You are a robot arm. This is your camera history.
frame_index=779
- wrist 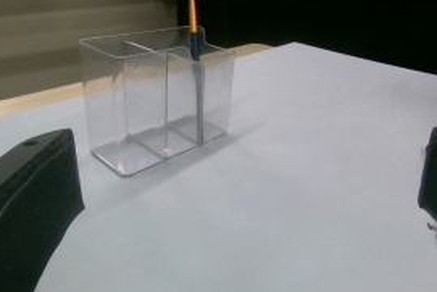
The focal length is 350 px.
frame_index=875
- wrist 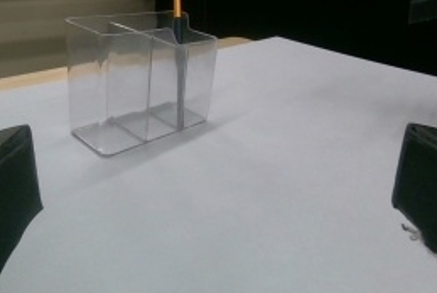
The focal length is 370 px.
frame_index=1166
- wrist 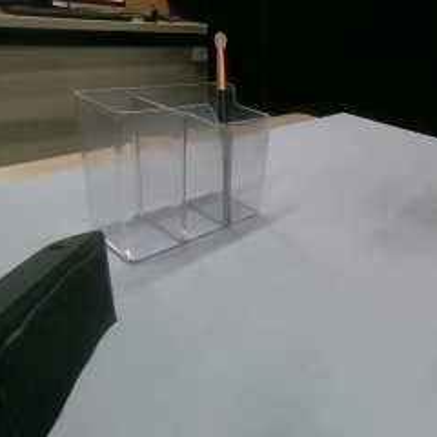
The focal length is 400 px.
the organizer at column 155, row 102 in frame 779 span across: 13.3 cm
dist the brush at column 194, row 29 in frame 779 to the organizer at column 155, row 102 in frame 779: 10.4 cm
